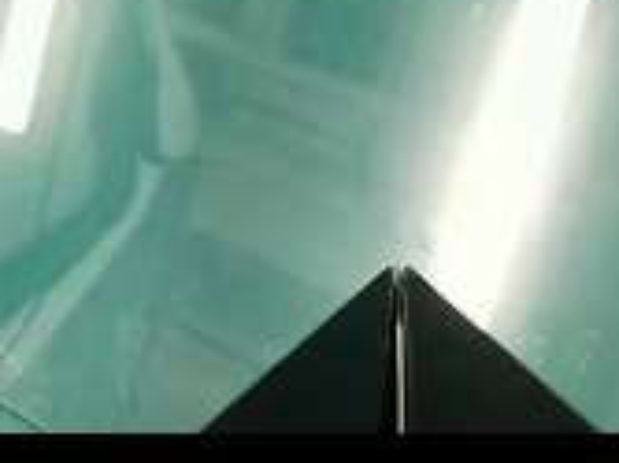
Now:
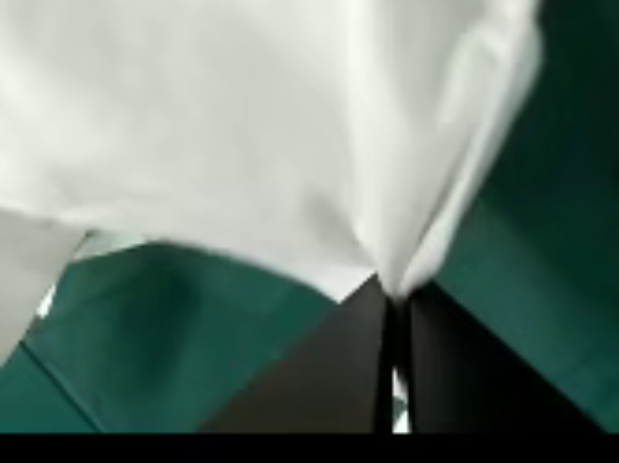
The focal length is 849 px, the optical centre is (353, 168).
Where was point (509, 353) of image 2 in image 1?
on the gripper
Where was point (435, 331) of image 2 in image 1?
on the gripper
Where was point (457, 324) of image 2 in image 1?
on the gripper
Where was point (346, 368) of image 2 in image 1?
on the gripper
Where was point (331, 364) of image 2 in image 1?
on the gripper
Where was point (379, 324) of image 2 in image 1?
on the gripper
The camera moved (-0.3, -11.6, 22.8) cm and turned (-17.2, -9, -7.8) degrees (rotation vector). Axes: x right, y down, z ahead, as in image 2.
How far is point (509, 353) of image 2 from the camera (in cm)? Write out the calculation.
Same point in image 1: it moves with the camera, so can't triangulate
Depth ≈ 12.6 cm
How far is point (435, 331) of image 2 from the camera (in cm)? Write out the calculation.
Same point in image 1: it moves with the camera, so can't triangulate
Depth ≈ 13.4 cm
